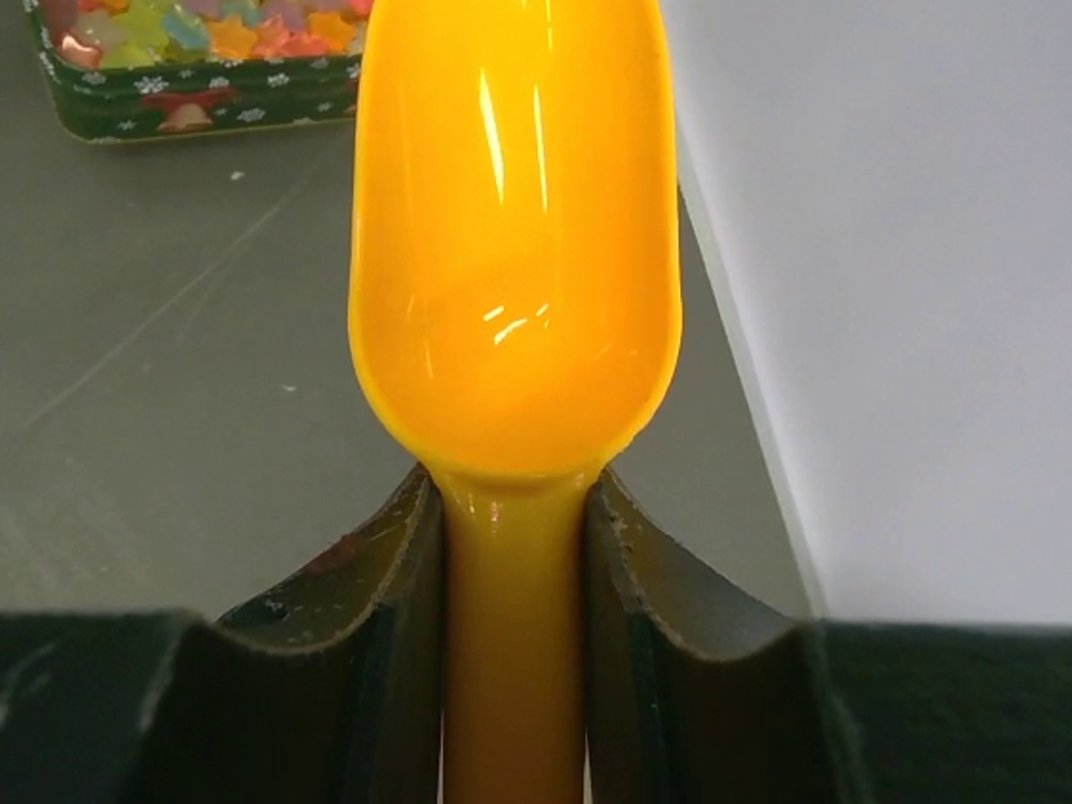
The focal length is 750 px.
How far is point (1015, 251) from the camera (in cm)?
45.1
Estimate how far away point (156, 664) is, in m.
0.035
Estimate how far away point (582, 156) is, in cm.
13.8
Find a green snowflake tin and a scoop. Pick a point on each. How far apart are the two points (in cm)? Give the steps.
Green snowflake tin: pixel (189, 10), depth: about 33.8 cm
Scoop: pixel (514, 301), depth: about 12.9 cm
Gap across the image: about 21.5 cm
Depth gap = 33.8 - 12.9 = 20.9 cm
Straight-line distance = sqrt(gap across the image^2 + depth gap^2) = sqrt(21.5^2 + 20.9^2) = 30.0 cm
